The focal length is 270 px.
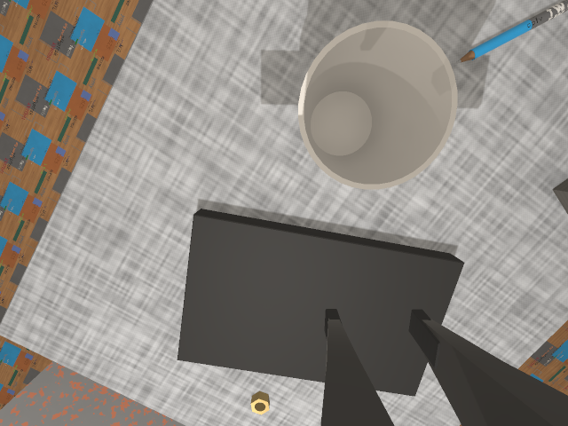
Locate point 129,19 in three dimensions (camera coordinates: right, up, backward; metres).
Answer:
(-0.536, 0.669, -0.949)

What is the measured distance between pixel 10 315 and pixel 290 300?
29.6 centimetres

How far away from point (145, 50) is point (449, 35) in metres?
0.252

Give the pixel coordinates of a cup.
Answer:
[377,105]

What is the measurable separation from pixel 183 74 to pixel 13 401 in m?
0.642

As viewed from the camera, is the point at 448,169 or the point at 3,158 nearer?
the point at 448,169

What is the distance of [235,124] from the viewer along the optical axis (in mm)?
242

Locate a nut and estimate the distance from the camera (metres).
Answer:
(261,406), 0.311 metres

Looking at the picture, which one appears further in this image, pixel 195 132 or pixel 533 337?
pixel 533 337

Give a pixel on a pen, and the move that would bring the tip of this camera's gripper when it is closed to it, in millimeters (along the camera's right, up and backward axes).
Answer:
[516, 31], offset (145, 192, -96)

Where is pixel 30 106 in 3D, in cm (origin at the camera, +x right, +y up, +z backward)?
(-93.9, 39.3, -101.5)

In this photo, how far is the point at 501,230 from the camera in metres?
0.266

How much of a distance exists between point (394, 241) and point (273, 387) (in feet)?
0.693

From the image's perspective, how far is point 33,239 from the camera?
113.8cm

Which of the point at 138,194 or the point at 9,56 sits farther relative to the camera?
the point at 9,56

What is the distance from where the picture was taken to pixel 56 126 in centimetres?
103.2

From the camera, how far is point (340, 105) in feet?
0.771

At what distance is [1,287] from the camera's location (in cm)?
118.9

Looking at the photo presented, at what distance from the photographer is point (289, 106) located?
0.783 ft

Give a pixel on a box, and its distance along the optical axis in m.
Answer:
[287, 292], 0.255 m

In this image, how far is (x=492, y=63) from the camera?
23.1 centimetres
